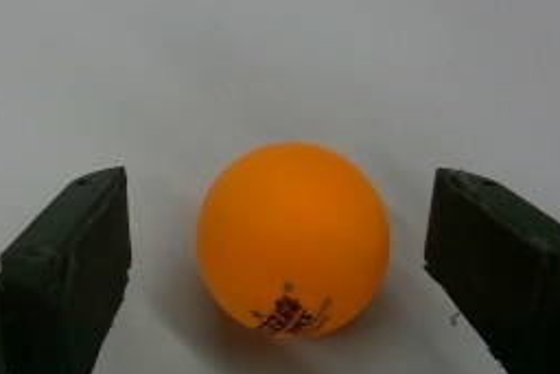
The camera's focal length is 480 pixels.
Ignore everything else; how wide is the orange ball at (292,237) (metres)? 0.04 metres.
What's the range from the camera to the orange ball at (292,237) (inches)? 3 inches.
